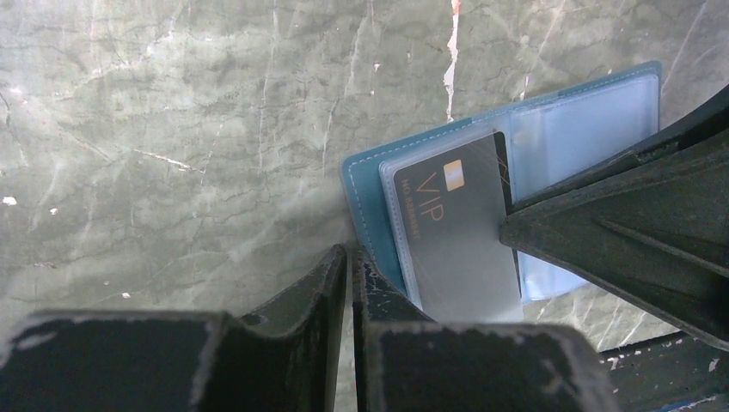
In the direction the gripper is pointing, how far off is the card holder seen at (568,128), in mm? No need to be exact. Just the number.
Answer:
53
So is the card holder seen at (568,128) left of the fingers, or right of them?
Answer:
right
